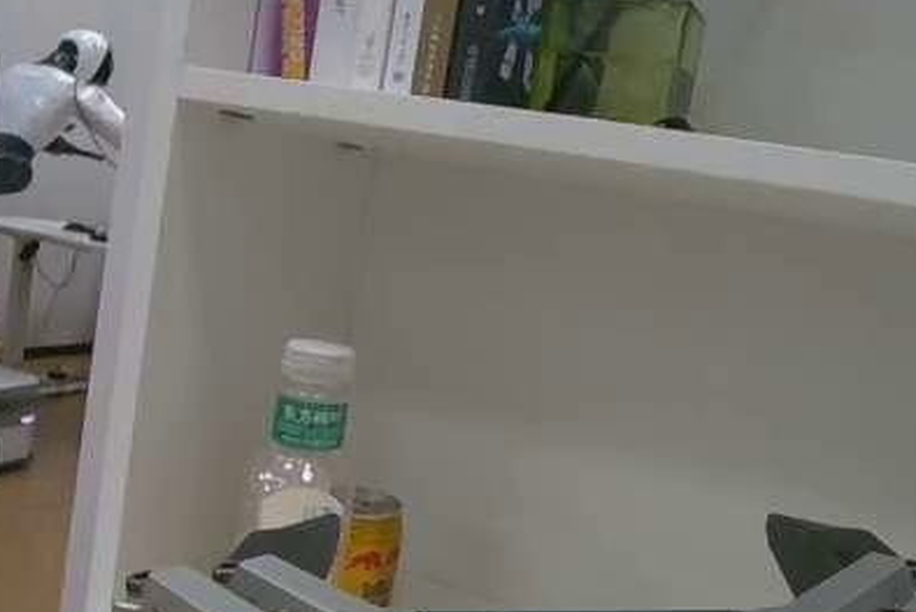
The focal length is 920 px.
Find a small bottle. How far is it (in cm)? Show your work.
Location: (621, 43)
Edges: (541, 21), (700, 45)
Size in pixels = sqrt((700 - 541)^2 + (45 - 21)^2) = 161 px
True size ≈ 9.6 cm
Depth = focal length * true size / size in pixels = 920 * 9.6 / 161 = 54.9 cm
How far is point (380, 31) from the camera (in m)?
0.519
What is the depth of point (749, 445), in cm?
64.2
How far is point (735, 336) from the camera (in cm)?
64.2
